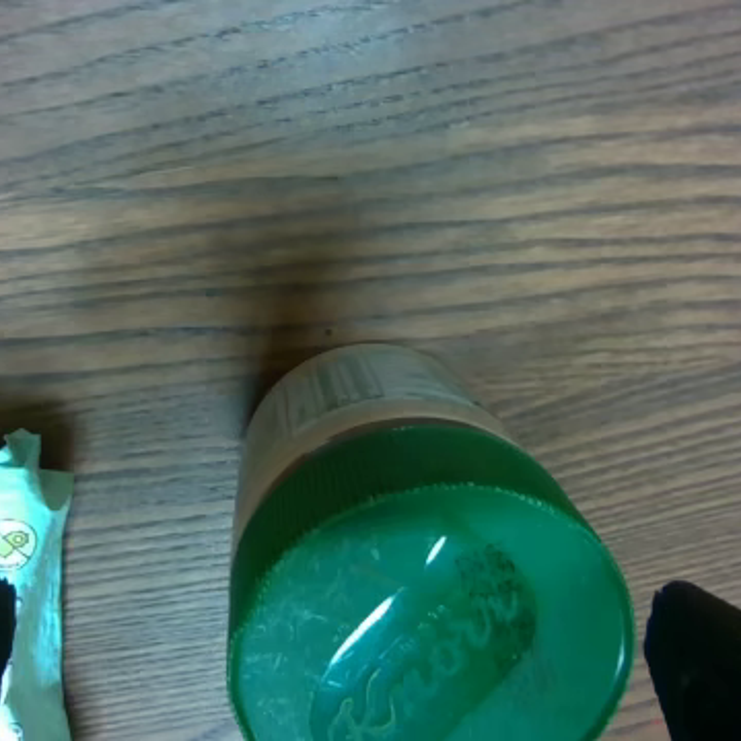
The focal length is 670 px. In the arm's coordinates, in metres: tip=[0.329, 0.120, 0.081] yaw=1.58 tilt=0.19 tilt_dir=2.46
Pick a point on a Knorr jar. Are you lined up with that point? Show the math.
Knorr jar: pixel (431, 620)
Where the gripper would land: (325, 585)
Error right in the picture ≈ 0.017 m
Error up in the picture ≈ -0.007 m
Picture right, in the arm's axes = (cos(yaw), sin(yaw)) = (cos(1.58), sin(1.58)) = (-0.009, 1.000)
Picture up, in the arm's axes = (-sin(yaw), cos(yaw)) = (-1.000, -0.009)
Move = error right × picture right + error up × picture up = 0.017 × (-0.009, 1.000) + (-0.007) × (-1.000, -0.009) = (0.007, 0.017) m
Target = tip + move = (0.329, 0.120) + (0.007, 0.017) = (0.336, 0.137) m
Distance to move = √(0.007² + 0.017²) = 0.018 m
Lined up (within 0.02 m)? 0.018 < 0.02, so yes
